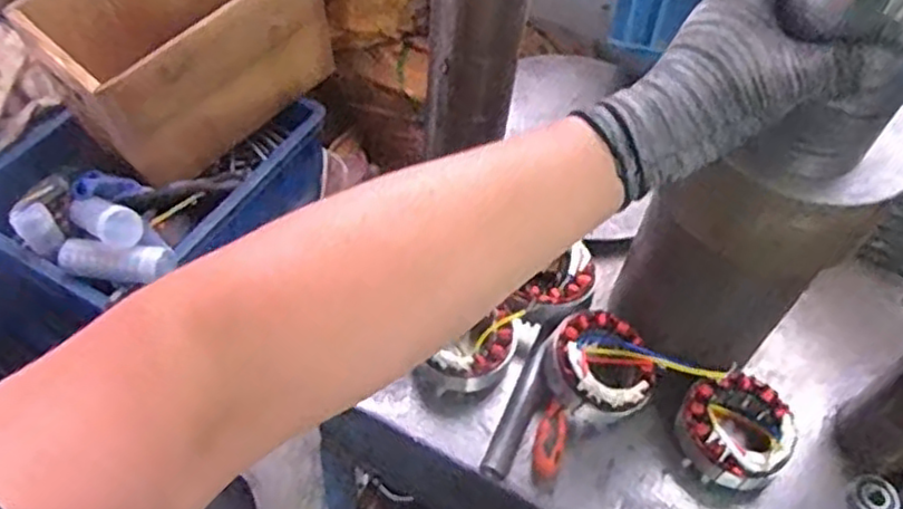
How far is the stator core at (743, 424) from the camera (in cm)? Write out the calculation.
Opposite edges: (673, 431), (797, 432)
Real span ≈ 9.7 cm
Span in pixels = √((797 − 673)² + (432 − 431)²) = 124 px
Focal length ≈ 740 px
Distance = focal length × real span / span in pixels = 740 × 9.7 / 124 = 57.9 cm
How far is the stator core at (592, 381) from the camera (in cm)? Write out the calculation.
Opposite edges: (598, 309), (598, 427)
Real span ≈ 9.4 cm
Span in pixels = 427 − 309 = 118 px
Distance = focal length × real span / span in pixels = 740 × 9.4 / 118 = 58.9 cm
